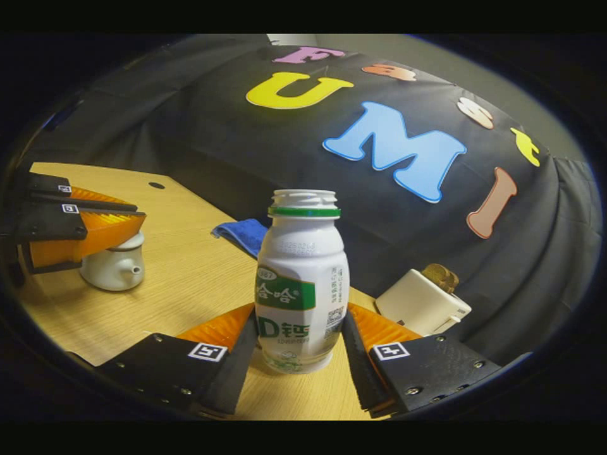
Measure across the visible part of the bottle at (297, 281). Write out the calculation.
True size ≈ 5.2 cm
Edge pixels: (255, 281), (349, 281)
Size in pixels = 349 − 255 = 94 px
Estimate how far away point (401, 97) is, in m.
0.399
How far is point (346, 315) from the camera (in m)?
0.120
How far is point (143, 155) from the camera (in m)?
0.554
